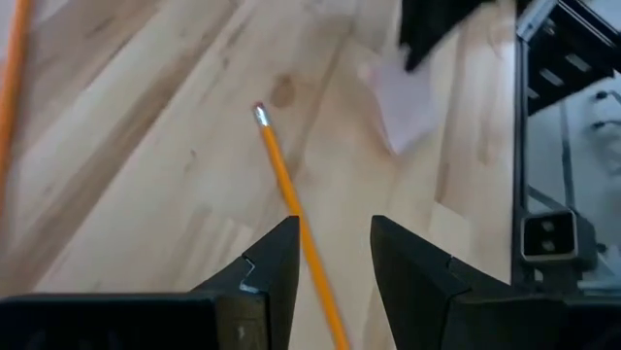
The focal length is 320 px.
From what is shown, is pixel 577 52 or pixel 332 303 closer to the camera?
pixel 332 303

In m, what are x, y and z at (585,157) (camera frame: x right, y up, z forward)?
(1.779, 0.137, 2.023)

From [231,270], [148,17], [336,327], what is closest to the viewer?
[231,270]

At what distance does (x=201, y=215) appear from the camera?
19.8 cm

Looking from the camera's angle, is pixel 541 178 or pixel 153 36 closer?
pixel 153 36

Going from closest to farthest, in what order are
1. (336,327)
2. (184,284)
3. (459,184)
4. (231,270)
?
(231,270)
(184,284)
(336,327)
(459,184)

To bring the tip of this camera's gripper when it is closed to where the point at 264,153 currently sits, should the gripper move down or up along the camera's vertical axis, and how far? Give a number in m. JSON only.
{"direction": "up", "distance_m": 0.037}

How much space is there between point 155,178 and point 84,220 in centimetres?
4.3

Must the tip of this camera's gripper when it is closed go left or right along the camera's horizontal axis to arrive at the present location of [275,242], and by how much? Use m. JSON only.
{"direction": "left", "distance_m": 0.020}

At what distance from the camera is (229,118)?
0.226 m

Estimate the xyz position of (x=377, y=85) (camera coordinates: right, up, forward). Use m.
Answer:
(0.061, 0.087, 0.294)

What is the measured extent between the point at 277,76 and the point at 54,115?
0.149m

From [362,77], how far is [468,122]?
5.07 inches

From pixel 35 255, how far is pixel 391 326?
7.11 inches

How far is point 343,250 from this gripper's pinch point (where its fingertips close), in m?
0.123

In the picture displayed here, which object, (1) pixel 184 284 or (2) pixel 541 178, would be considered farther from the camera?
(2) pixel 541 178

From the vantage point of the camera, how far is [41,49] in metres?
0.192

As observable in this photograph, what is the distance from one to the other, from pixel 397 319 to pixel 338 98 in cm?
21.6

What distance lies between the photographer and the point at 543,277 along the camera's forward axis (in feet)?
0.872

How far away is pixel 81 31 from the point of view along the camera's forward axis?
20.5 cm

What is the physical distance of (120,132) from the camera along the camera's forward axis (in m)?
0.195

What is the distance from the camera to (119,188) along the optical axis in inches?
7.28

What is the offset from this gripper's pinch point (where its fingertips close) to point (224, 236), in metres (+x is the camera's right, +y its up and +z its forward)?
(-0.066, -0.018, 0.090)

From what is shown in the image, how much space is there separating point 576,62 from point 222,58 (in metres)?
0.615

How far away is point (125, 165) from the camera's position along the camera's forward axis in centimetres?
19.0

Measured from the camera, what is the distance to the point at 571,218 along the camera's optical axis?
257 mm

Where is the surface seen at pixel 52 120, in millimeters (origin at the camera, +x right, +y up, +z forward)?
(-152, 34, 182)
